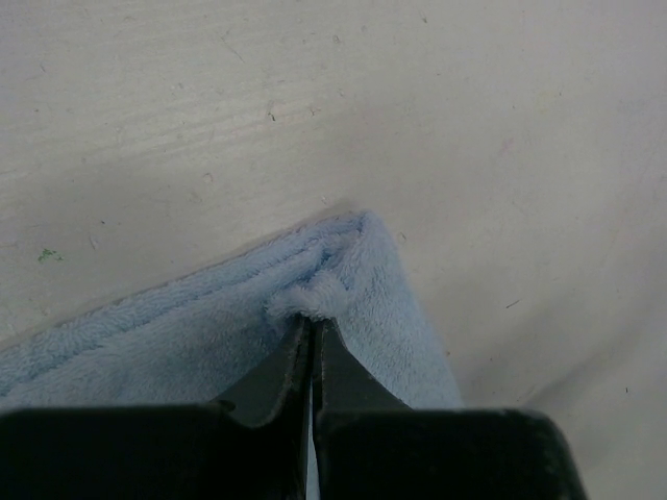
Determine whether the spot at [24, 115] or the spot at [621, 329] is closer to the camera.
spot at [24, 115]
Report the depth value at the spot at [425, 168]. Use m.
0.182
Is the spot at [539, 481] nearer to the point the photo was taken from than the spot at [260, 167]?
yes
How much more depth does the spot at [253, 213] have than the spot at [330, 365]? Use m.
0.053
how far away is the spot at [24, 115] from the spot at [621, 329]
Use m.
0.331
